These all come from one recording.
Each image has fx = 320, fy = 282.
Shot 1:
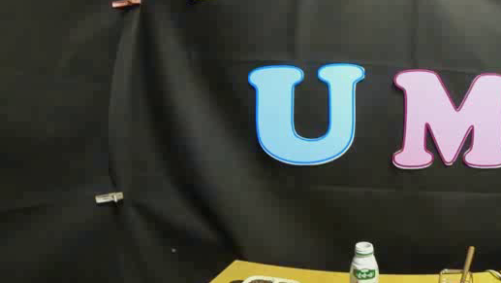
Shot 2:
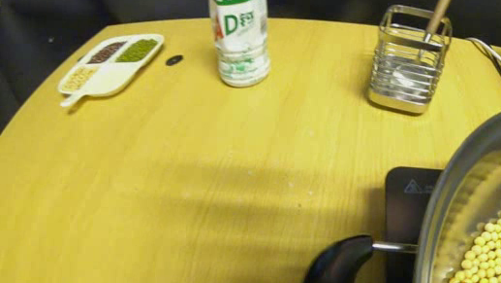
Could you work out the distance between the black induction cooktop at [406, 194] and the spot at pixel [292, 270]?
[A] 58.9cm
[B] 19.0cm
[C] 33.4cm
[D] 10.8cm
[D]
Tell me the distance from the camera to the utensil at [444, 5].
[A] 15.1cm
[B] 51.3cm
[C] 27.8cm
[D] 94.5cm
[C]
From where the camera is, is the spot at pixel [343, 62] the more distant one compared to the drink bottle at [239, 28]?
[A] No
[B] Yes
[B]
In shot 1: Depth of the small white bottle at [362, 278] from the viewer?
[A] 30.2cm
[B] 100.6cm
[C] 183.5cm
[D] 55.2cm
[D]
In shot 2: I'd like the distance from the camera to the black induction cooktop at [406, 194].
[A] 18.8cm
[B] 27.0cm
[A]
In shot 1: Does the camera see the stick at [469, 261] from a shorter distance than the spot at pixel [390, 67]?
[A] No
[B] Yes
[B]
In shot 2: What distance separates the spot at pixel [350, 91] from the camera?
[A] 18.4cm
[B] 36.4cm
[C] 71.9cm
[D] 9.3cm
[B]
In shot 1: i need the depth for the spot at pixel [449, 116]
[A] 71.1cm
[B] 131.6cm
[A]
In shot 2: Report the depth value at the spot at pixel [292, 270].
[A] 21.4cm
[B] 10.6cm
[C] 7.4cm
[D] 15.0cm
[A]
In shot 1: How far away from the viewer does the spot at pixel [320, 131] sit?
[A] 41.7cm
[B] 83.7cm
[B]
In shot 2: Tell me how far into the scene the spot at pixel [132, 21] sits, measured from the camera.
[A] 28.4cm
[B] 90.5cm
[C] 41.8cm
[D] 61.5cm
[D]
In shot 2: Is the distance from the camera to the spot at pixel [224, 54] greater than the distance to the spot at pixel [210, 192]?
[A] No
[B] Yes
[B]
